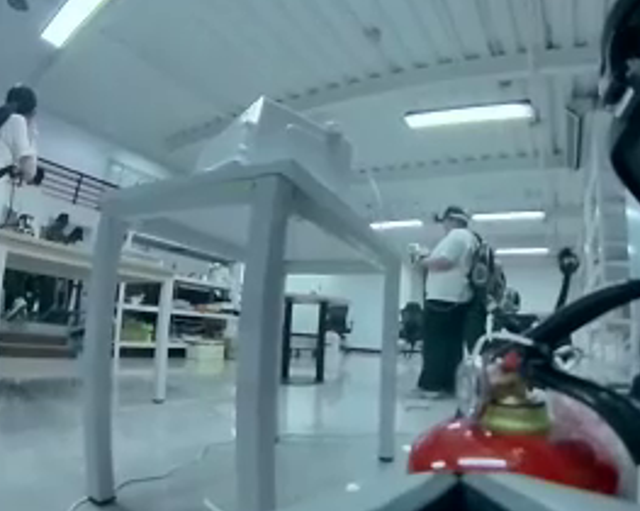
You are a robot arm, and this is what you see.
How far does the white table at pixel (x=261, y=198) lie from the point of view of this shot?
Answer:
67.9 cm
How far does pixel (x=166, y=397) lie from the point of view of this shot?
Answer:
220.3 cm
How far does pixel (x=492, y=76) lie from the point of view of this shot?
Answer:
271.1 cm
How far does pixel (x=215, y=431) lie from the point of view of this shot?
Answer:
152.8 cm
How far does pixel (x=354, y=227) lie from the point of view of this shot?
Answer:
93.5 cm
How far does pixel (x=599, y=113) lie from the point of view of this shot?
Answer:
250.8 cm
